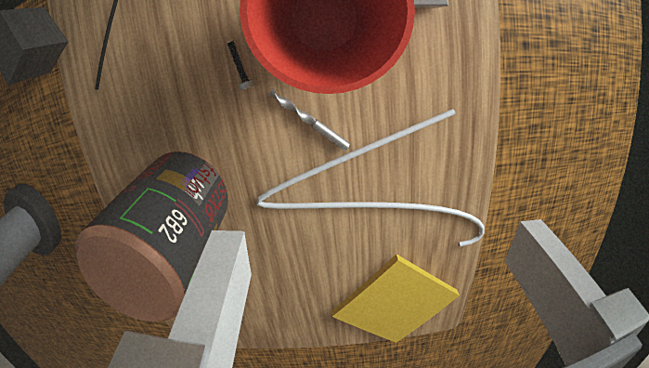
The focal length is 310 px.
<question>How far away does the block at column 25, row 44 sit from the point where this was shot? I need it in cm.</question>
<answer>13 cm</answer>
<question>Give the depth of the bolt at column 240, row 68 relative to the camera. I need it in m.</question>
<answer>0.19 m</answer>
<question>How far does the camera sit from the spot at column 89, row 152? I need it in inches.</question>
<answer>9 in</answer>
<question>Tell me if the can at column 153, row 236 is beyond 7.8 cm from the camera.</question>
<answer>Yes</answer>
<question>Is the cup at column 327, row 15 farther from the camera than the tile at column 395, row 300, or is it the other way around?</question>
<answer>The tile</answer>
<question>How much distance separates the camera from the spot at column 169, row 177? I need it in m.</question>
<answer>0.19 m</answer>
